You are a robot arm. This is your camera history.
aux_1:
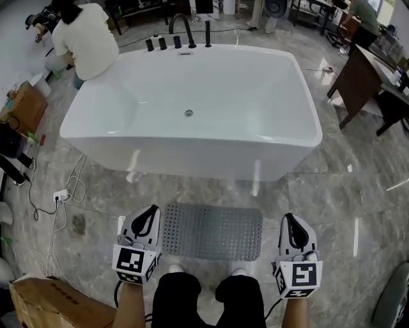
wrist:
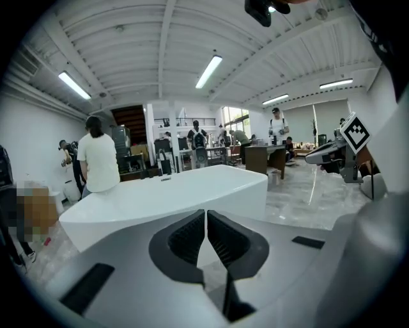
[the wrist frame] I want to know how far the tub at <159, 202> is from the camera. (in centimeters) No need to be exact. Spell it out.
forty-five centimetres

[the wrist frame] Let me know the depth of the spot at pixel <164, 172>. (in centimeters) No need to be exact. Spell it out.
two hundred sixty-nine centimetres

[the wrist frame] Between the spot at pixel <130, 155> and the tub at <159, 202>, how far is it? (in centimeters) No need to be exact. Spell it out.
three hundred fourteen centimetres

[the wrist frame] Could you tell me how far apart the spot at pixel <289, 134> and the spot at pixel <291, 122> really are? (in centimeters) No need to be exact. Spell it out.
sixty-six centimetres

